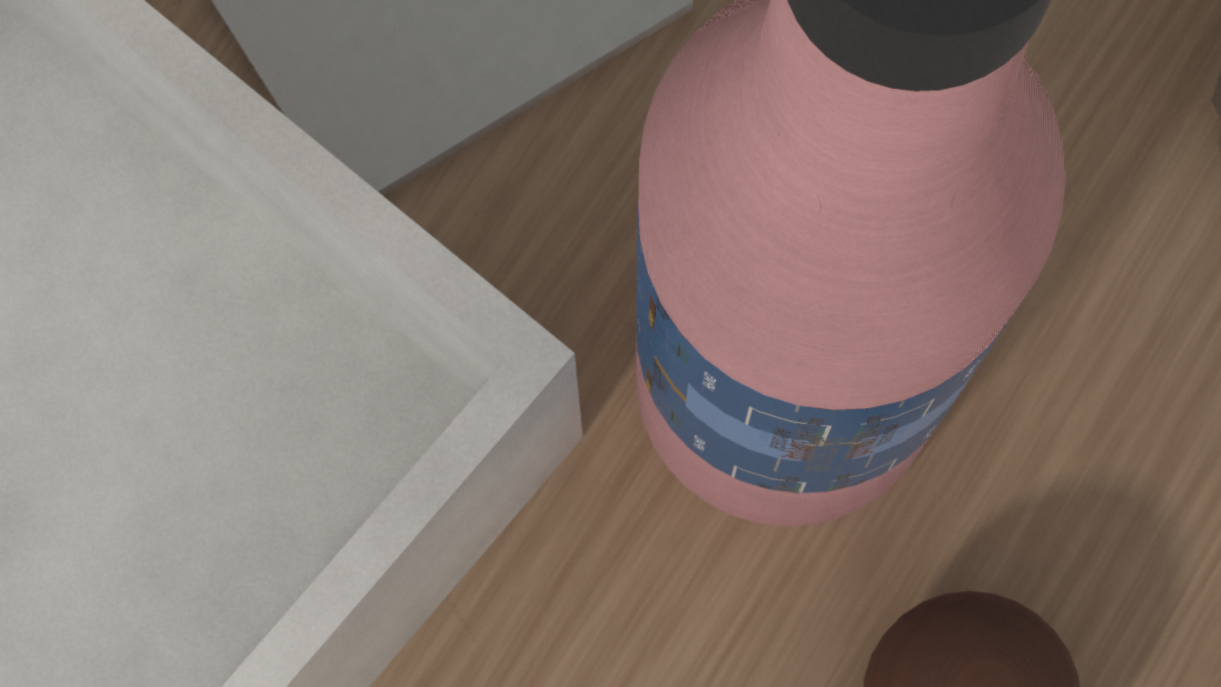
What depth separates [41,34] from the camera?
474 millimetres

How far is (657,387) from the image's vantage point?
0.407 metres

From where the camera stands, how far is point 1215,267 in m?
0.469

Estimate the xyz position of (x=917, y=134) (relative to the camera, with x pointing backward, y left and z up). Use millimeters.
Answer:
(-268, -35, 24)

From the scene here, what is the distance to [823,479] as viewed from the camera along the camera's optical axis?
1.329 feet

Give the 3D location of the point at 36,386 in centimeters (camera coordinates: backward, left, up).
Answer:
(-46.2, 11.3, -0.9)

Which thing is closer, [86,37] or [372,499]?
[86,37]

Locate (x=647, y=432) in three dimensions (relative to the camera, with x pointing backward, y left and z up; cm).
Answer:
(-46.2, -0.7, -1.8)

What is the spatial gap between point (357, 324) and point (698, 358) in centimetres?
13.0

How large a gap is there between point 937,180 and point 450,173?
20.3 centimetres

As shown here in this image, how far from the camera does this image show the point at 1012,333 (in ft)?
1.530

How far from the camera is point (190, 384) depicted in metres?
0.462

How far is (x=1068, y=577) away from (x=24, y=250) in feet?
0.709

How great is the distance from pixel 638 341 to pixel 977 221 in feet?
0.398

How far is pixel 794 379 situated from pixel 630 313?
0.456ft

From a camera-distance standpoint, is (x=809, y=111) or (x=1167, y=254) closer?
(x=809, y=111)

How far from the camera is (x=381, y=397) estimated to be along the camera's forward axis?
1.513 feet

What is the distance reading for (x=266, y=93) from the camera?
47.9 cm

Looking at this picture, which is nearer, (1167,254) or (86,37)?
(86,37)

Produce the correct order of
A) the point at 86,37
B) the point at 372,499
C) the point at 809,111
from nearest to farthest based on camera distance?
the point at 809,111 → the point at 86,37 → the point at 372,499

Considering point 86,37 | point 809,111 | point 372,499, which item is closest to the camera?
point 809,111

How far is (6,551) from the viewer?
0.455 metres
